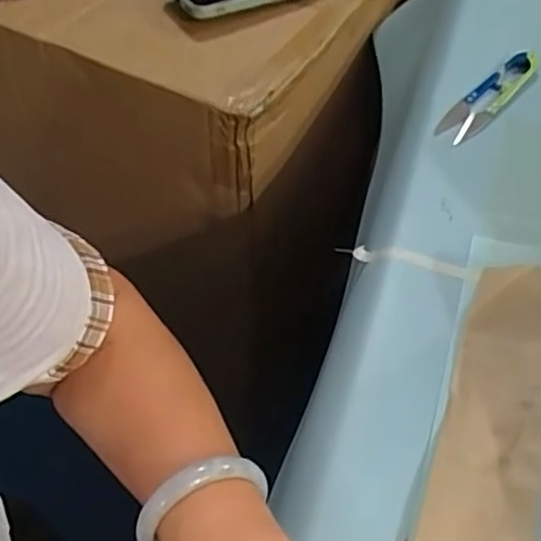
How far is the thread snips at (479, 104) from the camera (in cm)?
49.1
